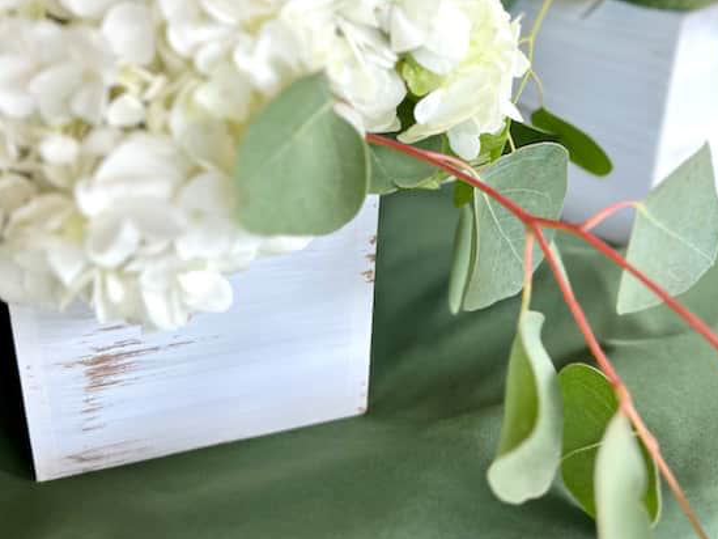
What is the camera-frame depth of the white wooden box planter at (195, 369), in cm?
49.1
